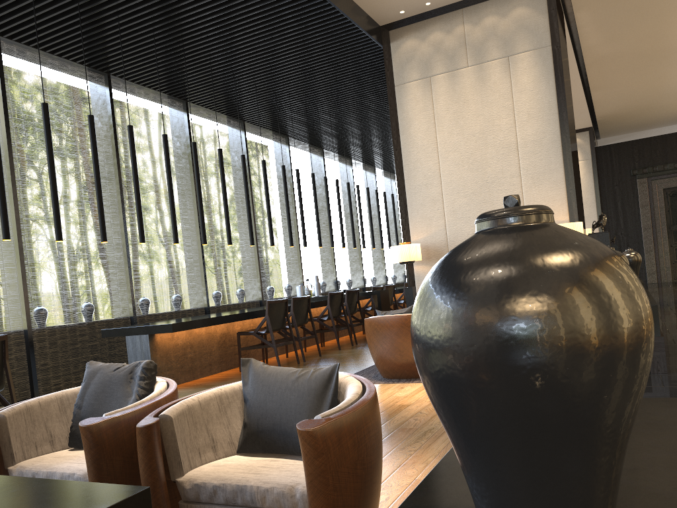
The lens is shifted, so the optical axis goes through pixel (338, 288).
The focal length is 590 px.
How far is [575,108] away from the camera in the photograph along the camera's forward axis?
12.7 metres

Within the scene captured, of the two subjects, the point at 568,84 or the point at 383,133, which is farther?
the point at 383,133

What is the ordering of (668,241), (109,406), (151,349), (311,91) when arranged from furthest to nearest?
(668,241), (311,91), (151,349), (109,406)

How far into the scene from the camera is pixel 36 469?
2.22m

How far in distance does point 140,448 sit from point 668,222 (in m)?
18.2

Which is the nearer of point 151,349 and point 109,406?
point 109,406

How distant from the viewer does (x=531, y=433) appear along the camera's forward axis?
2.23ft

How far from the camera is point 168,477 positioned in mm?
2005

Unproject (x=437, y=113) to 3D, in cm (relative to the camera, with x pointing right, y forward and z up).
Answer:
(124, 731, 219)

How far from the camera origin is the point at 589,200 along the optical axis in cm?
1475

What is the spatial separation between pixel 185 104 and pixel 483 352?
9.07 meters

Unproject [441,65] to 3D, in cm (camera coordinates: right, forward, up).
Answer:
(128, 726, 276)

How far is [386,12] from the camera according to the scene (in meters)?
7.19

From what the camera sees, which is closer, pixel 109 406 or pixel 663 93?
pixel 109 406

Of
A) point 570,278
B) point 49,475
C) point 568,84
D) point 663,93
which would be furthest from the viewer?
point 663,93

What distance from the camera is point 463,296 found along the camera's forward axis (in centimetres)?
70

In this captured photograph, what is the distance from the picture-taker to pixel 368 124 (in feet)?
37.1

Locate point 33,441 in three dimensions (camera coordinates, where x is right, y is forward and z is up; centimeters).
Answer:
(-125, 241, -63)

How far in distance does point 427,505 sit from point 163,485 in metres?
1.14

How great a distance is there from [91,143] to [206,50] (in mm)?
2251

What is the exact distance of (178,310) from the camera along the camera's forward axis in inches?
332

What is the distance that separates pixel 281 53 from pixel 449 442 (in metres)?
5.91

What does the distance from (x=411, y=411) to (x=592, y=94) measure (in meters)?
11.0
